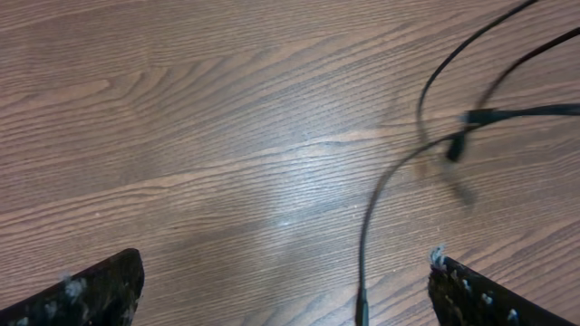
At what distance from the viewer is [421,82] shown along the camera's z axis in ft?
1.17

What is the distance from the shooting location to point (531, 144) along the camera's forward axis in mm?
356

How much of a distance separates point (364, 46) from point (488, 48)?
162mm

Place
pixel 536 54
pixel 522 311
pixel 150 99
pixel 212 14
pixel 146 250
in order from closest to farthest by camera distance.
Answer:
pixel 522 311 < pixel 146 250 < pixel 150 99 < pixel 212 14 < pixel 536 54

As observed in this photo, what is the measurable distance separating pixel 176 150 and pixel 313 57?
19.1 cm

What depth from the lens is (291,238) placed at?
1.037 ft

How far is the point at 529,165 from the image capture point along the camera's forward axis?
351 millimetres

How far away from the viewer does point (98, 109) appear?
12.69 inches

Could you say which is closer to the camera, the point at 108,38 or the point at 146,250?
the point at 146,250

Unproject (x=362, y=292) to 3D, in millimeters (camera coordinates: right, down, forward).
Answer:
(76, 137, 313)

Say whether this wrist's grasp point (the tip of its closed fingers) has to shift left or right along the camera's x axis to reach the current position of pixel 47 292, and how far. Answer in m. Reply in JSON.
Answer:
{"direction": "left", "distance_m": 0.052}

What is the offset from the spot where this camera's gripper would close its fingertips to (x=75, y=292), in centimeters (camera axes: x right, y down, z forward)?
(-4.8, -0.4, -2.9)

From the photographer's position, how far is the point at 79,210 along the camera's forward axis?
11.97 inches

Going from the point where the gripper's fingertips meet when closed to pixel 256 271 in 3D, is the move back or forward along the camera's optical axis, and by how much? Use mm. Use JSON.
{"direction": "forward", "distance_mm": 213}

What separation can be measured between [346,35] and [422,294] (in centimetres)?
31.1

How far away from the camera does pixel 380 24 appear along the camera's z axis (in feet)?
1.20

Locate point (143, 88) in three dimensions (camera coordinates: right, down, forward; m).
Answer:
(-0.166, -0.085, 0.330)

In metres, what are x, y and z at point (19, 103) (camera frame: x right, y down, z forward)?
(-0.295, -0.065, 0.317)

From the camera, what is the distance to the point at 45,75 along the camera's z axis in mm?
324

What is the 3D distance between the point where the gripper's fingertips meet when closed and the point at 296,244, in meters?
0.23

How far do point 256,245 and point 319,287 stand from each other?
79 mm

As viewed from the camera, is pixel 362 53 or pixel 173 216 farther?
pixel 362 53

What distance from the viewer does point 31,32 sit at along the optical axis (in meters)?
0.33

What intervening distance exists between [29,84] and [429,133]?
455mm

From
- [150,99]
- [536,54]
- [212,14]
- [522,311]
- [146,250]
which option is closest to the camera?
[522,311]

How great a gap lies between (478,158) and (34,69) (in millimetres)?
517
